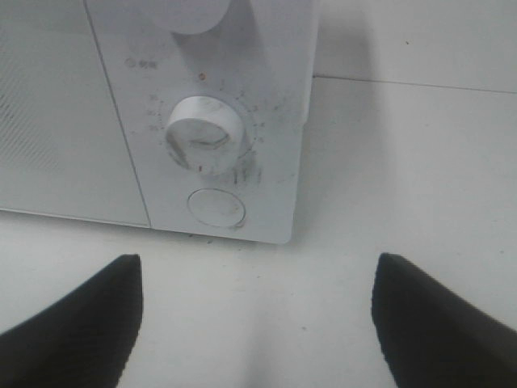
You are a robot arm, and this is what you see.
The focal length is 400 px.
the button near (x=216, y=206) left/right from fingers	2 cm left
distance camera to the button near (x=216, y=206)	24 cm
